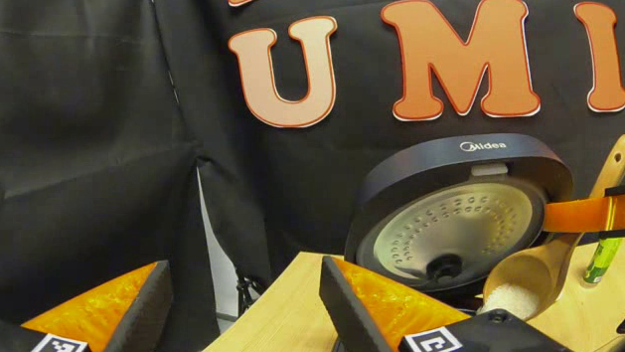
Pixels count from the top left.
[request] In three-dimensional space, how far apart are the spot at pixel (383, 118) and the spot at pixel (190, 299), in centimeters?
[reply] 95.7
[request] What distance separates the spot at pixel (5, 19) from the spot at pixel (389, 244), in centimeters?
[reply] 81.9
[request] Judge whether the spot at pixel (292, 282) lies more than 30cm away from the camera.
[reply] Yes
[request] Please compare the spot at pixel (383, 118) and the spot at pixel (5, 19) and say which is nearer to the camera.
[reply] spot at pixel (5, 19)
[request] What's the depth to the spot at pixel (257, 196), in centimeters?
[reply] 107.7
